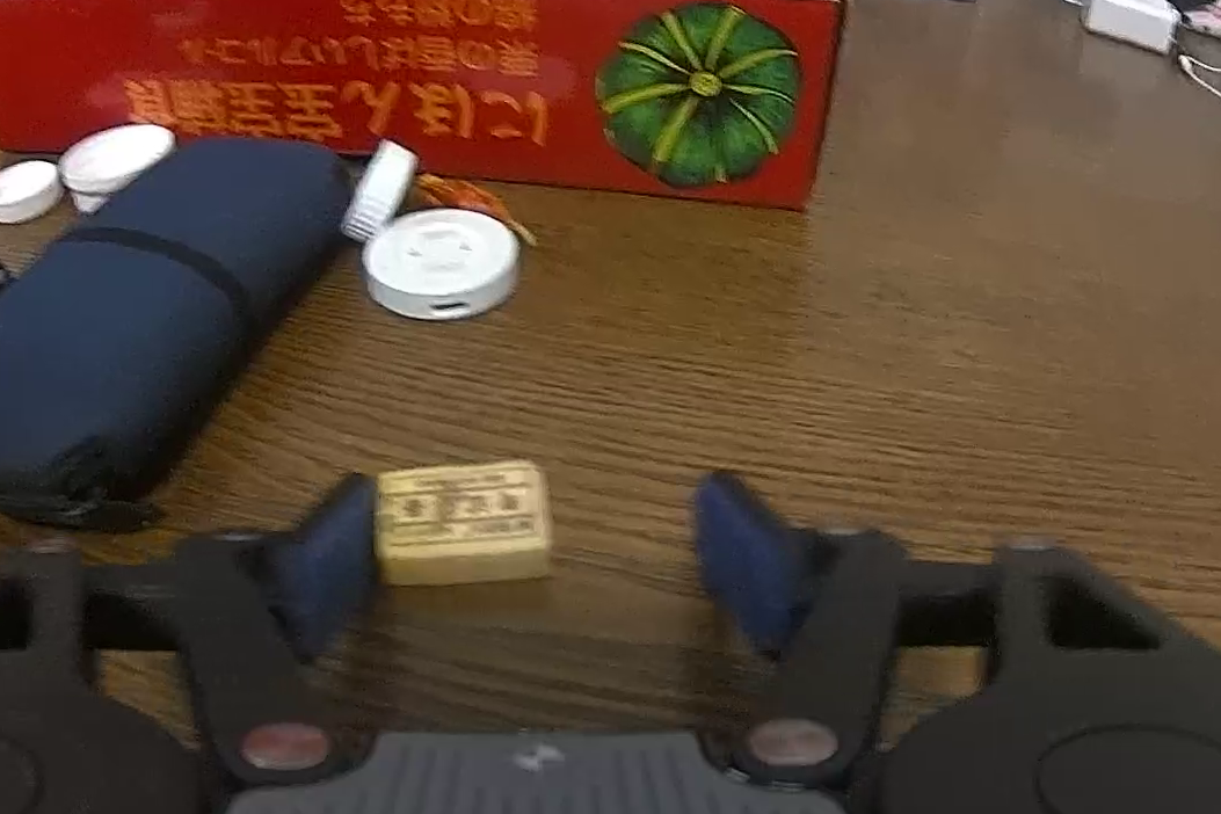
**Question:** False or true: from the camera, it is false that the cap at (445, 263) is right of the navy pouch at (79, 384)?
A: true B: false
**Answer:** B

**Question:** Rotating the picture 90 degrees counterclockwise, which would sit farther left, the small yellow block at (445, 524) or the cap at (445, 263)?
A: the small yellow block B: the cap
**Answer:** B

**Question:** Name the side of the navy pouch at (79, 384) where the small yellow block at (445, 524) is, left or right.
A: left B: right
**Answer:** B

